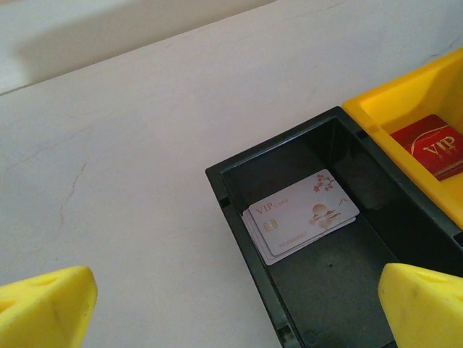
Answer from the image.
Would you be wrong to say the dark red card at (432,141) is in neither the centre nor the left of the picture?
Answer: no
If a plan requires the dark red card at (432,141) to be left of the gripper in the camera view, is that requirement met?
Answer: no
Suppose the yellow bin at (431,90) gets flicked horizontally so it leaves the picture as soon as possible. Does it go right or left?
Answer: right
